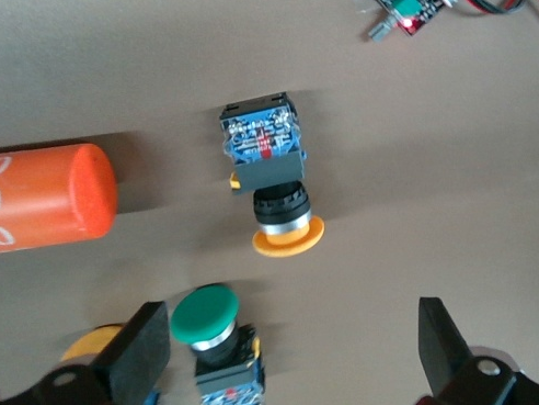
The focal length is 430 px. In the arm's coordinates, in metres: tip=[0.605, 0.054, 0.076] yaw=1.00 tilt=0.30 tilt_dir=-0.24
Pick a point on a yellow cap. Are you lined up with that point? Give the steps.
Yellow cap: at (277, 246)
Where the gripper would land: (291, 231)
Gap right in the image ≈ -0.008 m
Gap up in the image ≈ -0.008 m
Image right, in the arm's axes = (cos(yaw), sin(yaw)) = (cos(1.00), sin(1.00)) = (0.540, 0.841)
Image up, in the arm's axes = (-sin(yaw), cos(yaw)) = (-0.841, 0.540)
Move = gap right * image right + gap up * image up = -0.008 * (0.540, 0.841) + (-0.008) * (-0.841, 0.540) = (0.002, -0.011) m
Target = tip + move = (0.605, 0.054) + (0.002, -0.011) = (0.607, 0.043) m
Distance to move = sqrt(0.002^2 + (-0.011)^2) = 0.011 m
Lined up (within 0.02 m)? 0.011 < 0.02, so yes
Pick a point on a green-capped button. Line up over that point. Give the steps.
Green-capped button: at (206, 312)
Where the gripper would land: (291, 231)
Gap right in the image ≈ -0.050 m
Gap up in the image ≈ -0.055 m
Image right, in the arm's axes = (cos(yaw), sin(yaw)) = (cos(1.00), sin(1.00)) = (0.540, 0.841)
Image up, in the arm's axes = (-sin(yaw), cos(yaw)) = (-0.841, 0.540)
Move = gap right * image right + gap up * image up = -0.050 * (0.540, 0.841) + (-0.055) * (-0.841, 0.540) = (0.019, -0.072) m
Target = tip + move = (0.605, 0.054) + (0.019, -0.072) = (0.624, -0.018) m
Distance to move = sqrt(0.019^2 + (-0.072)^2) = 0.074 m
Already lined up (within 0.02 m)? 0.074 >= 0.02, so no
